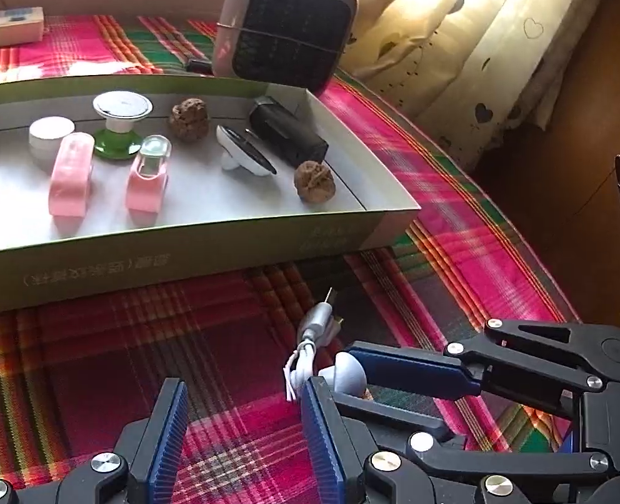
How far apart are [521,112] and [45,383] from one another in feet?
3.507

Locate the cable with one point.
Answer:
(315, 331)

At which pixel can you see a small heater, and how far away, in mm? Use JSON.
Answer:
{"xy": [284, 24], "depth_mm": 290}

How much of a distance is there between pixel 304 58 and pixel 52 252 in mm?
285

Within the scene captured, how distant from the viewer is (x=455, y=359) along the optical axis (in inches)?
5.48

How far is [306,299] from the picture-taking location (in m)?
0.193

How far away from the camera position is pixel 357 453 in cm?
8.1

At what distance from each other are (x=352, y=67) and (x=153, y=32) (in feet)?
1.211

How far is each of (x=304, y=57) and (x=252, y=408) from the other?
0.296m

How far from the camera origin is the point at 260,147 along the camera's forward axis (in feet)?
0.885

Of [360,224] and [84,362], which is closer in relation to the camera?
[84,362]

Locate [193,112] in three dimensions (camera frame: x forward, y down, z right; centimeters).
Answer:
(22.0, -8.8, -6.9)

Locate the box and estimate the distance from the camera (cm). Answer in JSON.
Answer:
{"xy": [180, 265], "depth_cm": 15.4}

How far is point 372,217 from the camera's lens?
0.208 metres

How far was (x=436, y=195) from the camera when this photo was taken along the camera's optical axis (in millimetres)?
356

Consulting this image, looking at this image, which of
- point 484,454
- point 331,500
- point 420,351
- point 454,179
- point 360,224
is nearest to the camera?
point 331,500

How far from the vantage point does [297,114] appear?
12.22 inches

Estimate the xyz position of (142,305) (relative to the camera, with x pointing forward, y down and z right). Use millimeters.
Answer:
(149, 22, -70)

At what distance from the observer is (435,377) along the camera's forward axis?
14.0 centimetres

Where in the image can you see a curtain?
[492,2]

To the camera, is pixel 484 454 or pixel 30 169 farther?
pixel 30 169
